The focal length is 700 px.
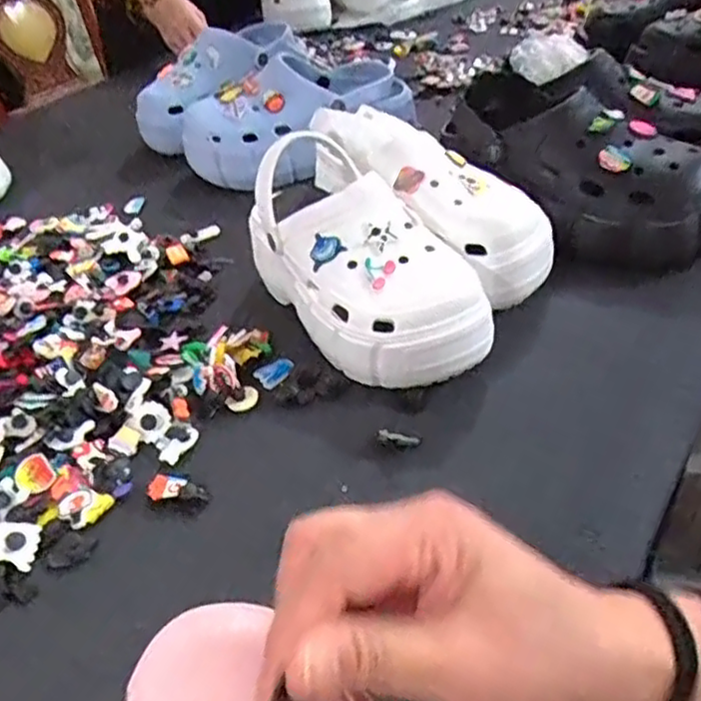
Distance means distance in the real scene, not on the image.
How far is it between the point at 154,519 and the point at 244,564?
7.1cm

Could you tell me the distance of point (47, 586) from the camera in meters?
0.415

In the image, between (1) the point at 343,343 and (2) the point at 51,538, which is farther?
(1) the point at 343,343

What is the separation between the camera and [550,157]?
22.99 inches

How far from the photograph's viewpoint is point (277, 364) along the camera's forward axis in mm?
539

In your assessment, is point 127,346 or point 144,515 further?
point 127,346

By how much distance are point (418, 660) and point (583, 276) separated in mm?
430

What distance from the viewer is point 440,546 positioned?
0.228 m

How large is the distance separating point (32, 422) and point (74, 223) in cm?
32.5

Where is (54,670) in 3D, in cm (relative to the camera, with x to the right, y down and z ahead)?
(-15.9, 17.2, 37.4)

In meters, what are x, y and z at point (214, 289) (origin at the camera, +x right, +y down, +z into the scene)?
(-0.123, -0.055, 0.627)

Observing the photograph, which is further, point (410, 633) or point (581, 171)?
point (581, 171)

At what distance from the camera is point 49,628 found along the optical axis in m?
0.393

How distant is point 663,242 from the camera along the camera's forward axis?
0.563 m

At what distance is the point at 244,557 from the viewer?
1.368ft

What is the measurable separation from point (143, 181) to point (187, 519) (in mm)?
502

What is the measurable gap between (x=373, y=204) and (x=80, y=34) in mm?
2306

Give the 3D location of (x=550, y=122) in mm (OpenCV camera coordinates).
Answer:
(168, -191, 583)

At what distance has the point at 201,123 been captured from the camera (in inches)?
29.51

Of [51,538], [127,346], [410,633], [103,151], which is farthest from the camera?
[103,151]

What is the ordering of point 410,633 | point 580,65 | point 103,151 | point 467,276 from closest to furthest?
point 410,633 → point 467,276 → point 580,65 → point 103,151

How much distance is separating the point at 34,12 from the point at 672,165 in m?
1.757

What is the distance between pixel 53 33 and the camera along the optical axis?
1.806 metres
